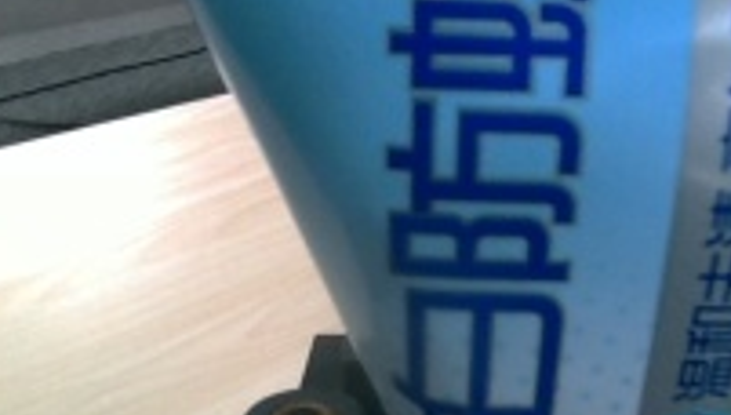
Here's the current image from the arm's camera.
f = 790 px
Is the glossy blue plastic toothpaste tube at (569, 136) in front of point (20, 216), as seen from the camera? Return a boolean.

True

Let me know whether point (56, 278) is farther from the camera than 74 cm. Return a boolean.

False

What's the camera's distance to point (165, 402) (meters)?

It's 0.350 m away.

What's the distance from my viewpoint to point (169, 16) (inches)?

71.9 in or so.

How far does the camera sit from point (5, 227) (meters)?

About 0.411 m.

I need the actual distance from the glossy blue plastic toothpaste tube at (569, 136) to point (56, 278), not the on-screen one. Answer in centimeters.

Best guess: 38.0 cm.

